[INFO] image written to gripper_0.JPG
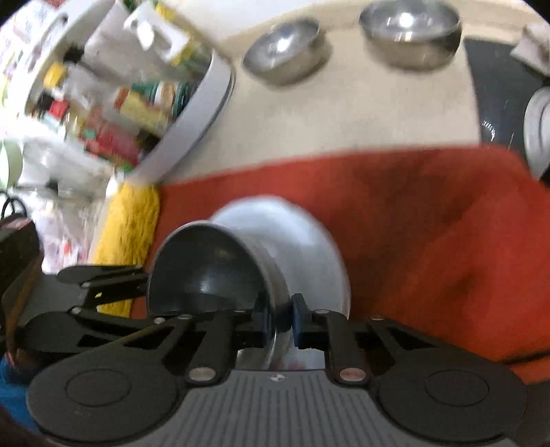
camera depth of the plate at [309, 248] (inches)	7.0
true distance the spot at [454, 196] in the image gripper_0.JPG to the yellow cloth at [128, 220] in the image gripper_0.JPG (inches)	18.0
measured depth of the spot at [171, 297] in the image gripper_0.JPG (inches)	6.8
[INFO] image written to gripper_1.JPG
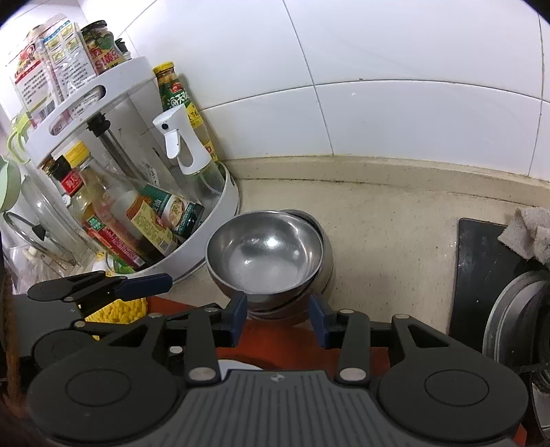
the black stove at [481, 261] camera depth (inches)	8.9
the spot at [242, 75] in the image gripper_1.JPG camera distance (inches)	13.4
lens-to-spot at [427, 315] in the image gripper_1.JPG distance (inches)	8.9
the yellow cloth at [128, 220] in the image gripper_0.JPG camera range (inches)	15.5
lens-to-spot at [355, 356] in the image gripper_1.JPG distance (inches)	2.5
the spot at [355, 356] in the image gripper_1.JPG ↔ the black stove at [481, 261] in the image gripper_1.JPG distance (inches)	10.7
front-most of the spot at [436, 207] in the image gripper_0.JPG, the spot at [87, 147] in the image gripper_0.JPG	spot at [436, 207] in the image gripper_0.JPG
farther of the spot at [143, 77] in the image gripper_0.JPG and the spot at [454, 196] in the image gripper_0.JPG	spot at [143, 77] in the image gripper_0.JPG
